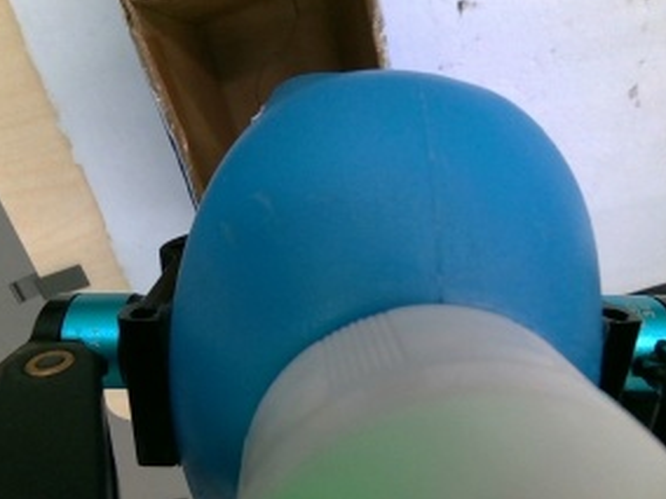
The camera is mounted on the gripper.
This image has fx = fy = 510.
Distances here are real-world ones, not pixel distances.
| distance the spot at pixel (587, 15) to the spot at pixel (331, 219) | 37.3 centimetres |
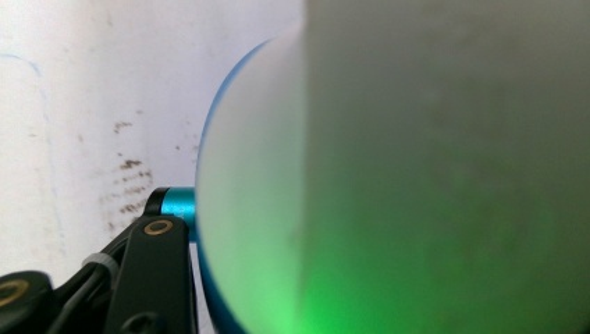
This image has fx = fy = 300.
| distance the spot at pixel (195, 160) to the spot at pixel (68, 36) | 15.7 centimetres |
